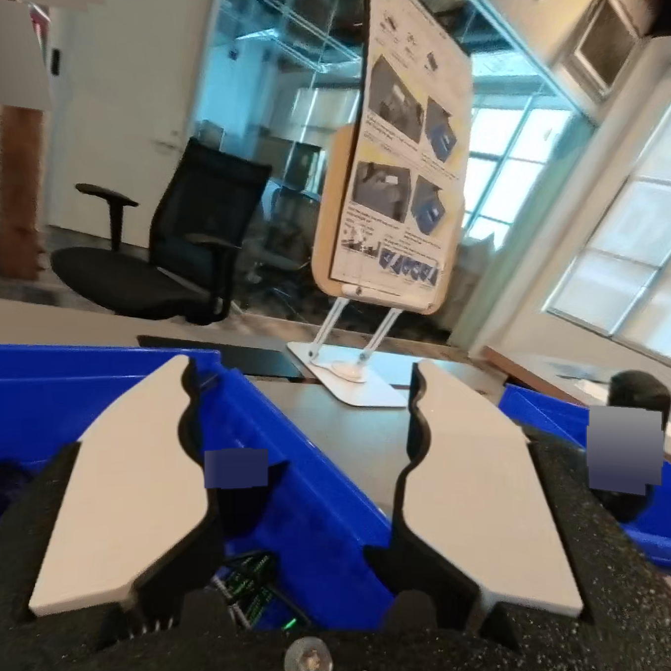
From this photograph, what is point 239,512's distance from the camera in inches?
11.47

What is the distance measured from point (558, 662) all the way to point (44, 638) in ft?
0.225

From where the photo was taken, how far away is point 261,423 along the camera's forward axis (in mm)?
330

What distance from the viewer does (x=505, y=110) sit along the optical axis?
197.52 inches

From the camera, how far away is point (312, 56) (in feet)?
13.418

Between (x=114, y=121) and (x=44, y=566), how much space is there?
398.0 cm

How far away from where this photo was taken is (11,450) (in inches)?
11.06

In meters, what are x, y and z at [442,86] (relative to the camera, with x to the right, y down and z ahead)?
(0.166, -0.389, 0.728)

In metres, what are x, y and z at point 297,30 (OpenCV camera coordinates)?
(-0.373, -2.599, 3.924)

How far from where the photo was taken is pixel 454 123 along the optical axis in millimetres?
758

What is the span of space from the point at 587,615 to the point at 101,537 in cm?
7.6

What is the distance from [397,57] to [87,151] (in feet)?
11.280

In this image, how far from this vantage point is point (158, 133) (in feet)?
11.342

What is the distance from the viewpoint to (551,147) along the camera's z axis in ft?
14.836

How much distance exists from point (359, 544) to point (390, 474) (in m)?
0.245

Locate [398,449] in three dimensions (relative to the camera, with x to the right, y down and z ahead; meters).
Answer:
(0.086, 0.172, 0.559)

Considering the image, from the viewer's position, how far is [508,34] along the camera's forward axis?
3297 millimetres

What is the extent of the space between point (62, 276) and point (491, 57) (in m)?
4.651
